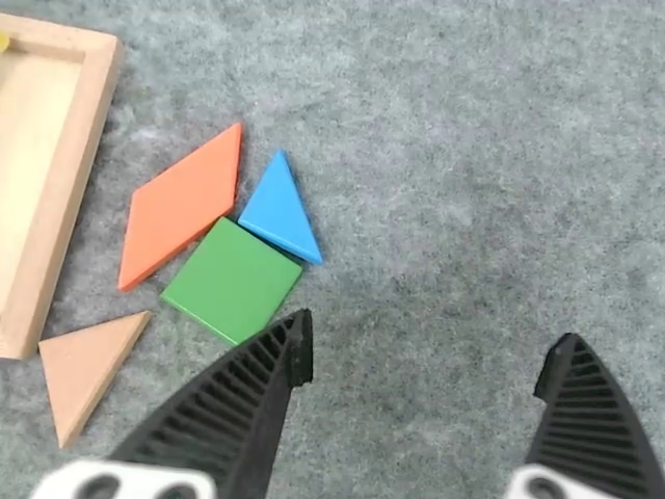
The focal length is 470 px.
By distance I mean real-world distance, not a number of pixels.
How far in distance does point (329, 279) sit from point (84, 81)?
11.8 cm

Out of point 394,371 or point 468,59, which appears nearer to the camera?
point 394,371

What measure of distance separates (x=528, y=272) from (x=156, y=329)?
14.5cm

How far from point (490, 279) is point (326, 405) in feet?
0.267

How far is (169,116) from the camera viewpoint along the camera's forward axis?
0.607 feet

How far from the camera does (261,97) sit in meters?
0.193

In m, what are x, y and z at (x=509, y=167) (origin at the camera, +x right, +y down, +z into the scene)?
(0.071, -0.035, 0.201)

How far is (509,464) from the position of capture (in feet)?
0.563

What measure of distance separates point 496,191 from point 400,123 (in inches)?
1.95

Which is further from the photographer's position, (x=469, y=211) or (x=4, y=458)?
(x=469, y=211)

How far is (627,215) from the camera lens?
0.668 feet

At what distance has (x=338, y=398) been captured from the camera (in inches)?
6.67

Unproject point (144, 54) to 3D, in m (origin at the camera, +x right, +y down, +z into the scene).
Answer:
(-0.080, -0.079, 0.190)

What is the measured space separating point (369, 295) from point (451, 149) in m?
0.073

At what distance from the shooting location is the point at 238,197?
0.597 feet

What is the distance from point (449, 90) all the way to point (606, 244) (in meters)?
0.094

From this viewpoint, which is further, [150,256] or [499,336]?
[499,336]

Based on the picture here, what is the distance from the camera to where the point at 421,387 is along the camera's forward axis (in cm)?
17.4

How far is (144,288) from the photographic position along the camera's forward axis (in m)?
0.169

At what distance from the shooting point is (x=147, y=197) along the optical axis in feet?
0.554

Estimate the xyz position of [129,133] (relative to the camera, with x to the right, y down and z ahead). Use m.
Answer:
(-0.082, -0.045, 0.181)

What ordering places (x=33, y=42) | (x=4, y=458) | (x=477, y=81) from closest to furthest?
1. (x=4, y=458)
2. (x=33, y=42)
3. (x=477, y=81)

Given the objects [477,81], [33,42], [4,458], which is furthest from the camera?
[477,81]
